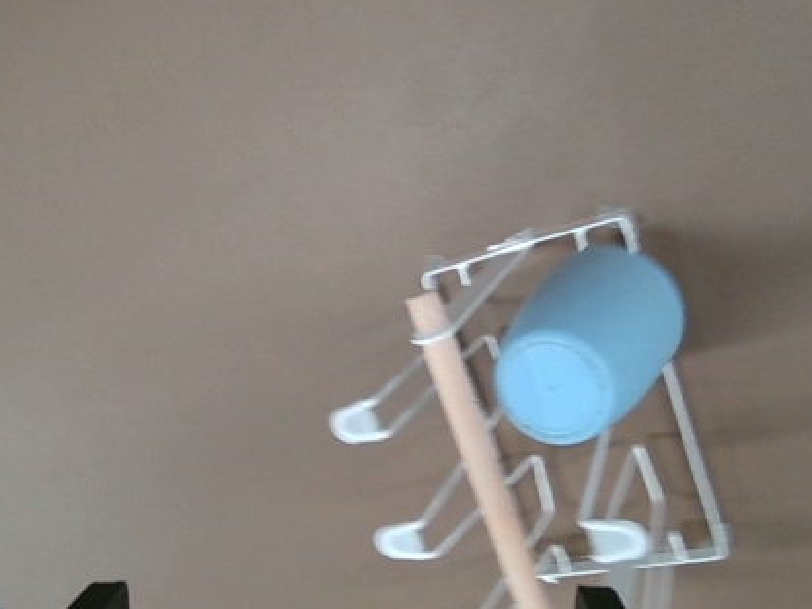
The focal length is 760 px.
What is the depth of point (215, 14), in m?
0.493
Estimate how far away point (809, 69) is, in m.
0.383
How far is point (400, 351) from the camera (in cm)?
52.4
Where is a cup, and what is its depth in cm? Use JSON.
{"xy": [589, 343], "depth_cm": 30.5}
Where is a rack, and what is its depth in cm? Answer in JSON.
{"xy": [703, 489], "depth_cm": 47.4}
